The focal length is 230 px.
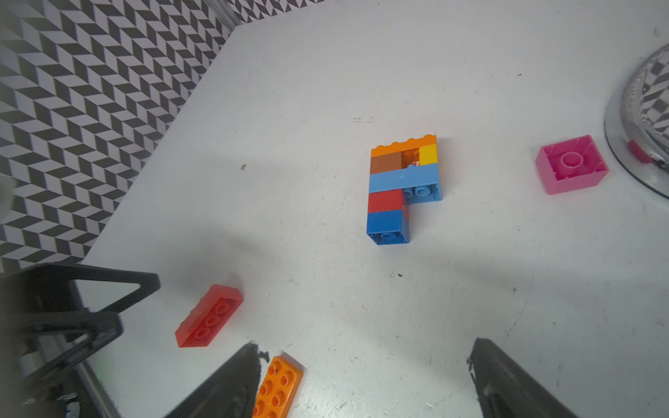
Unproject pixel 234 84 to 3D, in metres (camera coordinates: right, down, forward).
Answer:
(-0.237, -0.256, 0.477)

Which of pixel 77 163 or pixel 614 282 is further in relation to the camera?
pixel 77 163

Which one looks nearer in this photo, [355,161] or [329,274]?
[329,274]

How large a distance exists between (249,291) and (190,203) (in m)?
0.207

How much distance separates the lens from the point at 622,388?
13.2 cm

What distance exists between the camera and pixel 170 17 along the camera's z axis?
1.758 ft

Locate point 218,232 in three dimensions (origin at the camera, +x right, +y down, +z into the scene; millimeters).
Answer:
(-178, 18, 316)

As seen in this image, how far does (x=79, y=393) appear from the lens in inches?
11.55

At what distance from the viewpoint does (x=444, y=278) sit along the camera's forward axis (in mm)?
190

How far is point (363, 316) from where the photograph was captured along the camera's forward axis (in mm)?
202

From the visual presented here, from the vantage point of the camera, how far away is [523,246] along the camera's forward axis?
0.177 m

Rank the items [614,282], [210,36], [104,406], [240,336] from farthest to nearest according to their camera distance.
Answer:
[210,36] > [104,406] > [240,336] > [614,282]

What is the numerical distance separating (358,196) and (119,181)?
57.2 centimetres

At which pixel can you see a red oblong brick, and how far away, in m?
(209,315), 0.247 m

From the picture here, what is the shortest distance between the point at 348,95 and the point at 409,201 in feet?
0.600

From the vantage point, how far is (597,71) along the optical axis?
0.674 feet

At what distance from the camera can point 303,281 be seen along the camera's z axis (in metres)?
0.237

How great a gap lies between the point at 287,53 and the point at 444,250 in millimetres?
439
